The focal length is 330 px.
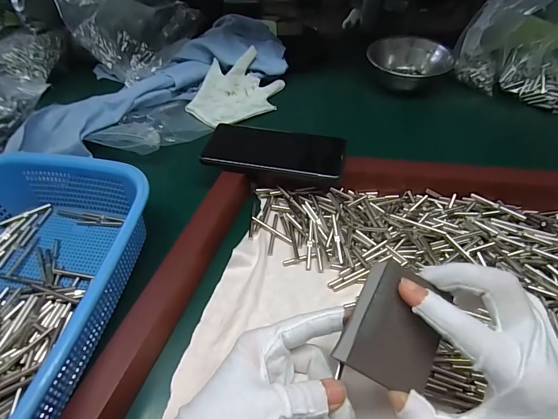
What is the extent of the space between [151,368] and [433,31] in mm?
779

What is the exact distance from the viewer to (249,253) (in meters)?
0.343

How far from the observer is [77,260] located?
34.3 cm

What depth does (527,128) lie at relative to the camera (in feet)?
1.726

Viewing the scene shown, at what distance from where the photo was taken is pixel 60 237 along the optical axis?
1.173 feet

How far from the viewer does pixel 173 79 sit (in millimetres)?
503

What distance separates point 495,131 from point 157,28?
0.597m

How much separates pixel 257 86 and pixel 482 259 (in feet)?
1.291

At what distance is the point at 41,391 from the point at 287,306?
0.629 feet

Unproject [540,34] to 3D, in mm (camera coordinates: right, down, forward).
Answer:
(371, -250, 498)

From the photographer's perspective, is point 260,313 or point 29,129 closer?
point 260,313

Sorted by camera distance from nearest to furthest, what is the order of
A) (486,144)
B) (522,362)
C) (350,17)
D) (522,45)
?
(522,362) < (522,45) < (486,144) < (350,17)

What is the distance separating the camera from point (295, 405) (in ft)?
0.609

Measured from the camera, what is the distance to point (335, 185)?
15.34 inches

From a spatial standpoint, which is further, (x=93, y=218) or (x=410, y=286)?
(x=93, y=218)

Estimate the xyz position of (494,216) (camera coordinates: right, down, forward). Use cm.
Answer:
(22.4, 0.7, 36.3)

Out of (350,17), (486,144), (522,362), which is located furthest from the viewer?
(350,17)

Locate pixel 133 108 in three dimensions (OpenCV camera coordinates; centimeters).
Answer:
(-21.0, -14.5, 46.9)

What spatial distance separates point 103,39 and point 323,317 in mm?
546

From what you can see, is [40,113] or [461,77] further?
[461,77]

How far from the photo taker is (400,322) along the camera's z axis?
20.6cm

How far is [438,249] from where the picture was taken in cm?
33.5

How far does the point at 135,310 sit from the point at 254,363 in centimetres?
12.1
